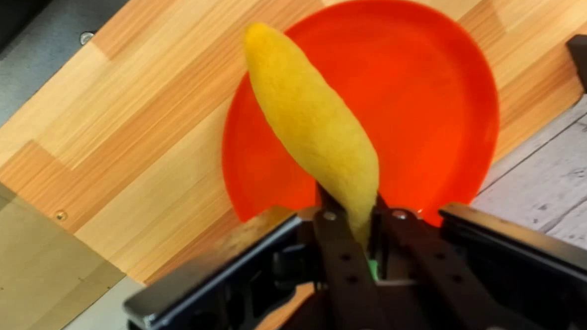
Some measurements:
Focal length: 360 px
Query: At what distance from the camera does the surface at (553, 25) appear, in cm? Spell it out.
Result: twenty-five centimetres
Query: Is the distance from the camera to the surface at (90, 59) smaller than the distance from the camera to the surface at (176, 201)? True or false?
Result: true
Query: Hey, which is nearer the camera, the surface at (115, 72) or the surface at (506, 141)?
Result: the surface at (115, 72)
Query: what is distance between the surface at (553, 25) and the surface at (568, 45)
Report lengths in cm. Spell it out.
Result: two centimetres
